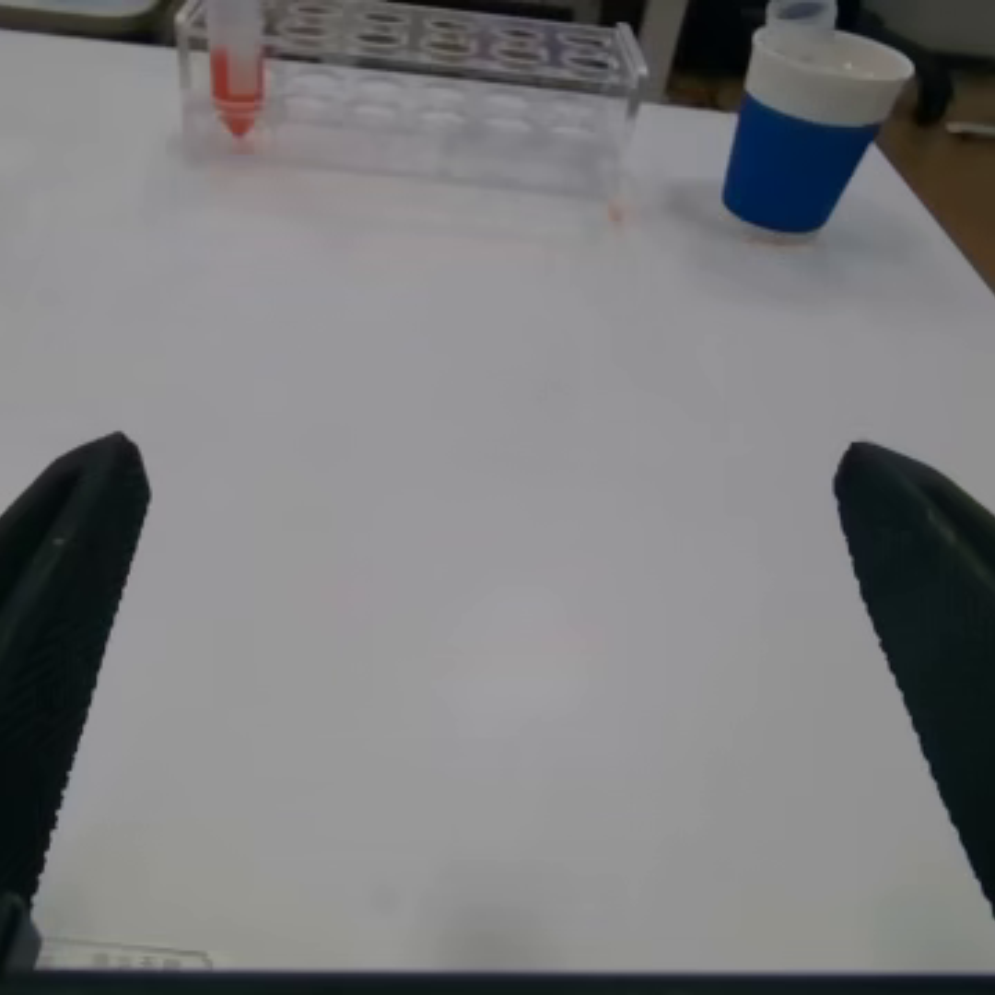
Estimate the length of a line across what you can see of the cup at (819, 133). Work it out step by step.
Real size ≈ 6.7 cm
Endpoints: (740, 118), (870, 143)
Size in the image = √((870 − 740)² + (143 − 118)²) = 132 px
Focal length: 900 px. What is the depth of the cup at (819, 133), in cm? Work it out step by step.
Distance from the camera = focal length × real size / size in the image = 900 × 6.7 / 132 = 45.7 cm
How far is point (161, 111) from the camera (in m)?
0.548
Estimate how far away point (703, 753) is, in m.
0.260
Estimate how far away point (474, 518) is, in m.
0.320
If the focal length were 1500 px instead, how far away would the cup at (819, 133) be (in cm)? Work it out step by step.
Distance from the camera = focal length × real size / size in the image = 1500 × 6.7 / 132 = 76.1 cm
